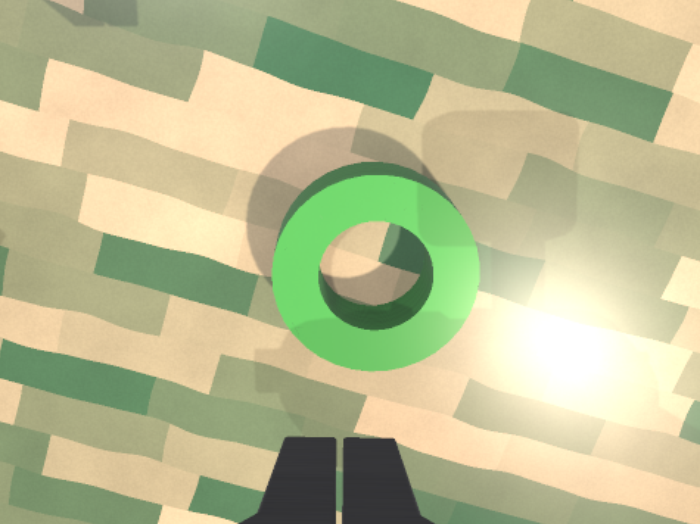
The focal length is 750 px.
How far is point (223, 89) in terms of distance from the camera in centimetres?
20.8

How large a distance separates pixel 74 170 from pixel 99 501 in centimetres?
11.1

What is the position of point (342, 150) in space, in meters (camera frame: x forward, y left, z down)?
(0.214, 0.002, -0.032)

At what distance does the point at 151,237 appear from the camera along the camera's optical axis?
22.1cm

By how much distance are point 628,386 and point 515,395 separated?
3.6 centimetres

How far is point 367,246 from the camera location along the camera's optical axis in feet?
0.734

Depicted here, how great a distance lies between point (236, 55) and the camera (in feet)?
0.672

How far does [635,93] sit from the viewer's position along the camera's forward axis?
0.212m

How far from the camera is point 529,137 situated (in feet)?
0.706

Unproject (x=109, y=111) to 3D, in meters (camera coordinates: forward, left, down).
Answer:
(0.209, 0.068, -0.043)

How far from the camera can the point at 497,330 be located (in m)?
0.234

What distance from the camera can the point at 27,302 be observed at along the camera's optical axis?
226 mm

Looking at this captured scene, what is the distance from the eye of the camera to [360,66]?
207mm

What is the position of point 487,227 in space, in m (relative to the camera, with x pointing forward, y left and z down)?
(0.223, -0.041, -0.010)
